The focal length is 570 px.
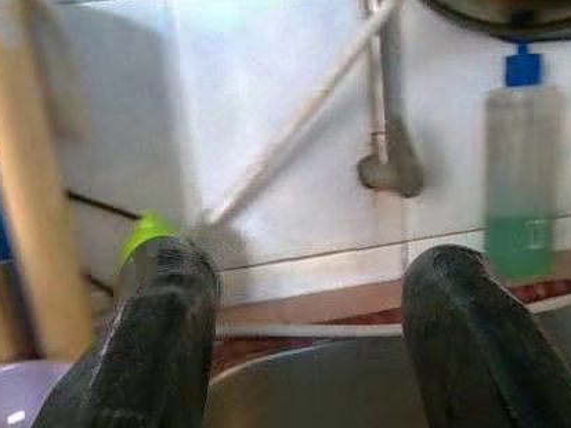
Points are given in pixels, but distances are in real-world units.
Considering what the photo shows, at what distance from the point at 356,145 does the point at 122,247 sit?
0.736 ft

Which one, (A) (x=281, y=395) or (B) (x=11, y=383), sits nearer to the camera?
(B) (x=11, y=383)

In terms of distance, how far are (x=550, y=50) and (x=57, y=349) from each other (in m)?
0.497

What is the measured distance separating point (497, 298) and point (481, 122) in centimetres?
48.6

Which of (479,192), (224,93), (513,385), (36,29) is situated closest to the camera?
(513,385)

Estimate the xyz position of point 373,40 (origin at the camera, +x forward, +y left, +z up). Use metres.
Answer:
(0.471, -0.073, 0.143)

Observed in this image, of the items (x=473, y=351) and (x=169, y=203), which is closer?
(x=473, y=351)

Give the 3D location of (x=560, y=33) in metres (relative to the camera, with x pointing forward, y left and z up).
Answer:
(0.515, -0.247, 0.161)

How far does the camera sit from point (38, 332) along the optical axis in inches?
12.33

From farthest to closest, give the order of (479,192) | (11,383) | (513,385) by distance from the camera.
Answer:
(479,192) → (11,383) → (513,385)

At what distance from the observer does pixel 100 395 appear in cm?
5.9

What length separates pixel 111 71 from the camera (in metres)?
0.451

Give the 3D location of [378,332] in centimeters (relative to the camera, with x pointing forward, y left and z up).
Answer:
(44.6, -7.4, -9.5)

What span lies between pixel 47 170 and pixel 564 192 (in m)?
0.484

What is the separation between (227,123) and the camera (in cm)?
47.9

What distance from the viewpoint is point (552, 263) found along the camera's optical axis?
52.4 cm

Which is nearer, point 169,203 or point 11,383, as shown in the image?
point 11,383

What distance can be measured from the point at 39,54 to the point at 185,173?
0.472 ft

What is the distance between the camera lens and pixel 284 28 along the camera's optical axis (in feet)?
1.562

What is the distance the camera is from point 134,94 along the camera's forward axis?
0.459 meters

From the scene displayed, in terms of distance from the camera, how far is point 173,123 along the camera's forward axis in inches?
18.47

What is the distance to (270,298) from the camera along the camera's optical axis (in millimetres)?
517

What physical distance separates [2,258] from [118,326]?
0.266 metres
